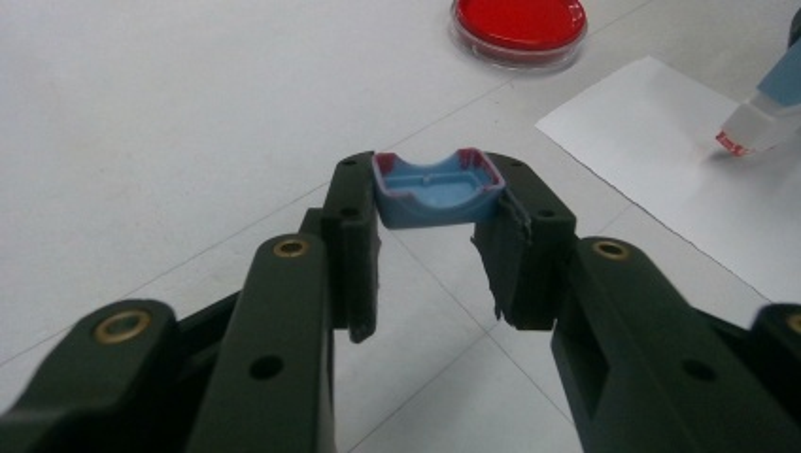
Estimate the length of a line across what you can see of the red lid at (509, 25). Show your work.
Actual span ~ 7.1 cm
Edges: (461, 25), (584, 25)
Span in pixels = 584 - 461 = 123 px
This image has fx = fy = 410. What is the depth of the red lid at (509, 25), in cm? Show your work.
Distance = focal length * actual span / span in pixels = 410 * 7.1 / 123 = 23.7 cm
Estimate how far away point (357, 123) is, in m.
0.201
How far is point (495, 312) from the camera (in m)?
0.146
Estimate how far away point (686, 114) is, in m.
0.212
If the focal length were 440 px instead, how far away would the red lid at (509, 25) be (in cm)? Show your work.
Distance = focal length * actual span / span in pixels = 440 * 7.1 / 123 = 25.4 cm
